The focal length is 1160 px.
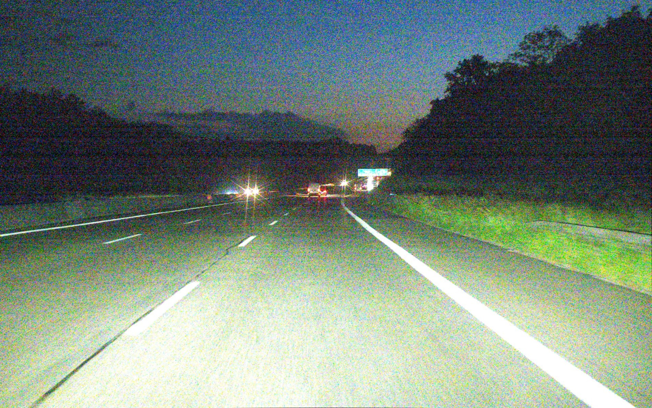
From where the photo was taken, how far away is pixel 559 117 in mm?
48541

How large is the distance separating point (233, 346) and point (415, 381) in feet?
7.95

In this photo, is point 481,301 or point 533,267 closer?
point 481,301

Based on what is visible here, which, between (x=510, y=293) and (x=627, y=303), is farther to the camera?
(x=510, y=293)

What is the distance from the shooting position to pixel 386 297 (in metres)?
16.3

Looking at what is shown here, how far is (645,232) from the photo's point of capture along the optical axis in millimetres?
20561

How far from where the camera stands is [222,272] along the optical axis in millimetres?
20437

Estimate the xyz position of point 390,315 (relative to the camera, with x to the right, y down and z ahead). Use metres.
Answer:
(0.80, 1.37, 13.91)

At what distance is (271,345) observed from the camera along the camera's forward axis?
438 inches

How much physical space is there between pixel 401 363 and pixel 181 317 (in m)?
4.00

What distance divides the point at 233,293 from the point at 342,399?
815cm

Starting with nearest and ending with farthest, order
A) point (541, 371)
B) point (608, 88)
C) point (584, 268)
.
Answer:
point (541, 371)
point (584, 268)
point (608, 88)

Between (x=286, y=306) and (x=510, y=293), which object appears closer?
(x=286, y=306)

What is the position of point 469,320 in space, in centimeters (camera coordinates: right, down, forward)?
(170, 139, 1352)

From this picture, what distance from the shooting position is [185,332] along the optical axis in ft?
39.4

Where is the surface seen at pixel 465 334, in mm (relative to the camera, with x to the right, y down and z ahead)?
(1487, 1403, 12213)

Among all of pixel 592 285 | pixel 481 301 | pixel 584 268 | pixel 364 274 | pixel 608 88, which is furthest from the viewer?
pixel 608 88

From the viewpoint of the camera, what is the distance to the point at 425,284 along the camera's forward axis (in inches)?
730

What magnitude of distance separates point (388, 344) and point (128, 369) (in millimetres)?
2889

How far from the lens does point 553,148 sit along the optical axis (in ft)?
166

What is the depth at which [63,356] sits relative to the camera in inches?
402

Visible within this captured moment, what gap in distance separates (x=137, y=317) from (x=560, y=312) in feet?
17.3

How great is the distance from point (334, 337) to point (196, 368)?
2365mm
